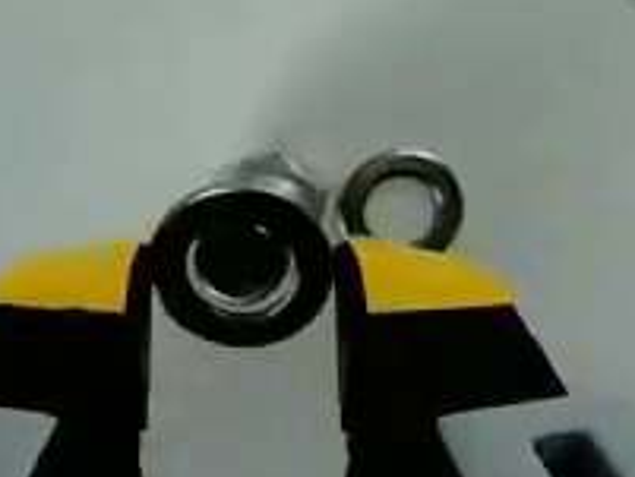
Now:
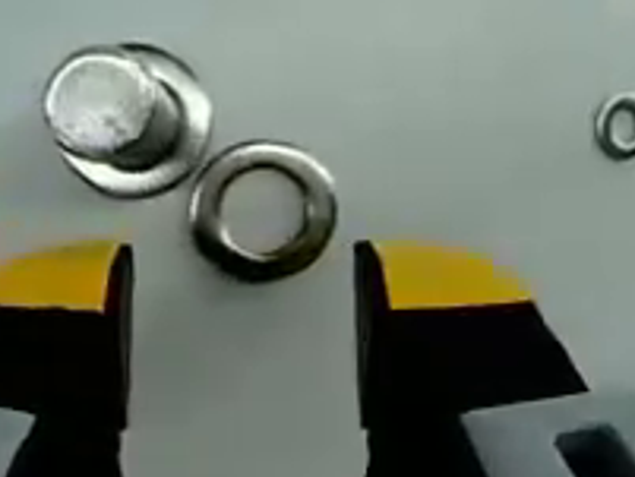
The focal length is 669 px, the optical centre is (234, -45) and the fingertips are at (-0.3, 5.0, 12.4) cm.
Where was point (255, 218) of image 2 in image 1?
[399, 221]
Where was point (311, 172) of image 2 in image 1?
[422, 161]
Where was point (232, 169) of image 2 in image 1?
[361, 193]
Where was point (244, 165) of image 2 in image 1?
[369, 185]
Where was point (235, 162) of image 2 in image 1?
[361, 187]
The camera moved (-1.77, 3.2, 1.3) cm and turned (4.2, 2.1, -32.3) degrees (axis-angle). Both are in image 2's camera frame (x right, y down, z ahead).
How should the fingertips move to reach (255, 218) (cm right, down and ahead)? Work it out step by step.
In image 1: (399, 221)
Lens distortion: too large to triangulate
Depth by eye ≈ 15.8 cm
Right of the camera ≈ 0.5 cm
Down from the camera ≈ 6.6 cm
From the fingertips = (right, down, depth) - fingertips = (0.5, 6.6, 15.8) - (-0.3, 5.0, 12.4) = (0.8, 1.6, 3.4) cm
Between the fingers? no
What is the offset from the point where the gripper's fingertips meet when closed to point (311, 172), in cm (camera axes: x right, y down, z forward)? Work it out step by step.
In image 1: (422, 161)
Lens distortion: too large to triangulate
Depth by eye ≈ 16.0 cm
Right of the camera ≈ 1.9 cm
Down from the camera ≈ 5.4 cm
From the fingertips = (right, down, depth) - fingertips = (1.9, 5.4, 16.0) - (-0.3, 5.0, 12.4) = (2.2, 0.4, 3.6) cm
Between the fingers? no
